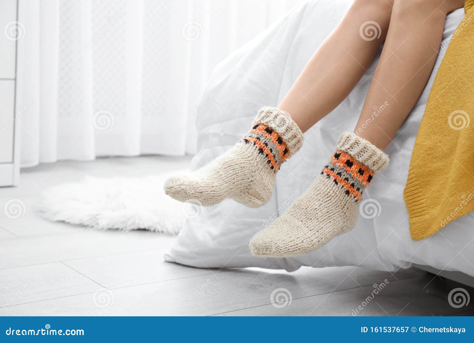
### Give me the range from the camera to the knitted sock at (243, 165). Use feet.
5.3 ft, roughly.

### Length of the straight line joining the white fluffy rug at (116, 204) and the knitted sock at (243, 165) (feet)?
Just about 3.5 ft.

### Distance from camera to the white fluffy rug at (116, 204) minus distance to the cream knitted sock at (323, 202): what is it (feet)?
My estimate is 3.2 ft.

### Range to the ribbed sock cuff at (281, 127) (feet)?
Estimated at 5.4 ft.

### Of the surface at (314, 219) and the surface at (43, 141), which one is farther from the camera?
The surface at (43, 141), I'd say.

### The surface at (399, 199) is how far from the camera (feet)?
5.5 ft or so.

